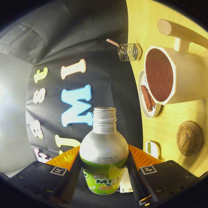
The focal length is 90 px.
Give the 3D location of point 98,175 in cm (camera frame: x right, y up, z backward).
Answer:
(-0.7, -10.2, -8.5)

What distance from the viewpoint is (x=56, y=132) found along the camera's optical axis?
0.677 meters

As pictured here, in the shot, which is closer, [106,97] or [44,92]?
[106,97]

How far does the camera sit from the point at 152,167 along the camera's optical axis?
0.198 ft

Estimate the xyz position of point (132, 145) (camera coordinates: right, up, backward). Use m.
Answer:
(0.183, -0.303, -0.534)

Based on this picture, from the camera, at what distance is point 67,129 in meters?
0.654

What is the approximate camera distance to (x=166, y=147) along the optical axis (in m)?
0.201

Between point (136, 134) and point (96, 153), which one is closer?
point (96, 153)

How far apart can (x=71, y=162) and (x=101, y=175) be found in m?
0.042

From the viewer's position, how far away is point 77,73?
2.402 ft

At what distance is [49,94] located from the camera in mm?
775

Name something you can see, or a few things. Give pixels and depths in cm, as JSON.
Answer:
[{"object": "bottle", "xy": [104, 150], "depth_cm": 8.9}]

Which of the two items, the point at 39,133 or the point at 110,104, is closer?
the point at 110,104

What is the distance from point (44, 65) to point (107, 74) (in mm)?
857

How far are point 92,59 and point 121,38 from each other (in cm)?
36.6

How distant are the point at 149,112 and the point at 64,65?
875 millimetres

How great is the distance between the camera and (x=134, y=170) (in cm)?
6.6

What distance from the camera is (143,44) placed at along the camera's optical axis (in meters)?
0.281
